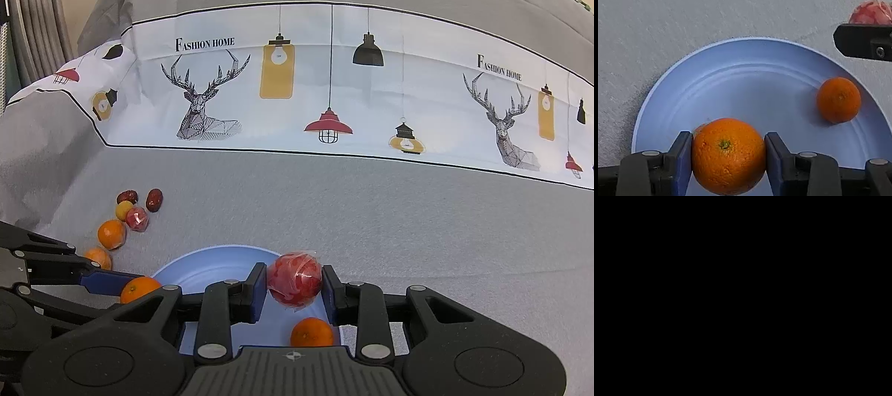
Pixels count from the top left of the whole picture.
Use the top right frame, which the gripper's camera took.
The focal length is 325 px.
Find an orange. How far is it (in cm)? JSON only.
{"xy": [728, 155], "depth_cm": 13.0}
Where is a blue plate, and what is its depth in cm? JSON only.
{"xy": [697, 84], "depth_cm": 25.6}
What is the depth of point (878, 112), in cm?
24.8
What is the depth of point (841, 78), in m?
0.257
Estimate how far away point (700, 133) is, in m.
0.143
